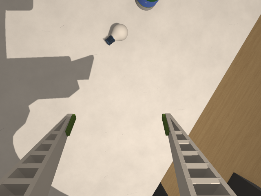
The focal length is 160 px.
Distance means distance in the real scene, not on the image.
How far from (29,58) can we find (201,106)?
453 millimetres

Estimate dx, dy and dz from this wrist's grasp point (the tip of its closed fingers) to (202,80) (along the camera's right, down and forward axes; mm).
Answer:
(209, -64, 306)

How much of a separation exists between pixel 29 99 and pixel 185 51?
15.99 inches

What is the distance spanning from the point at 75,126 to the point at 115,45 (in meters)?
0.224

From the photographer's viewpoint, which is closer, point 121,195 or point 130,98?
point 130,98

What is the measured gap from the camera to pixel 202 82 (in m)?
0.436

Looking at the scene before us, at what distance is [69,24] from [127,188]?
44.5cm

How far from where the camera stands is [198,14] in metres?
0.411

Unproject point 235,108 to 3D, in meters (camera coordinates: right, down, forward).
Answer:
(1.027, 0.102, 1.534)

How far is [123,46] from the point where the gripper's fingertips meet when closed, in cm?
29.4

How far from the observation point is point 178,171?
0.299 ft

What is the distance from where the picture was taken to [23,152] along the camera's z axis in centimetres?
37.3

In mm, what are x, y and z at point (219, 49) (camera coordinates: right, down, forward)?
(247, -134, 433)

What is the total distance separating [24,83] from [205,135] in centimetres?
155.4

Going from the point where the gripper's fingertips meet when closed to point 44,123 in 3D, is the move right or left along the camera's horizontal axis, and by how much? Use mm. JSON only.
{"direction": "left", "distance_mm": 196}

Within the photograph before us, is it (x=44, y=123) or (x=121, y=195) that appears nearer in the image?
(x=44, y=123)

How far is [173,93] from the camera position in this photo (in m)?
0.424

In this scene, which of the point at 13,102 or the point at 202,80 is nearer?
the point at 13,102

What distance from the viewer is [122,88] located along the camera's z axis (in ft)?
1.304

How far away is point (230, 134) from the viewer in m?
1.561

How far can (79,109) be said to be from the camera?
1.262ft

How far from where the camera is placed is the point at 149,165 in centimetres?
43.6

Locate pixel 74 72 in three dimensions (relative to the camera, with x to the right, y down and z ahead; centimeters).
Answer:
(-13.3, -6.2, 37.2)

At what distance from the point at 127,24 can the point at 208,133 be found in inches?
57.48

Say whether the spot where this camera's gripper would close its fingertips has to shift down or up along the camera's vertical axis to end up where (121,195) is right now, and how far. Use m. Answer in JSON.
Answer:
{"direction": "down", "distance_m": 0.253}
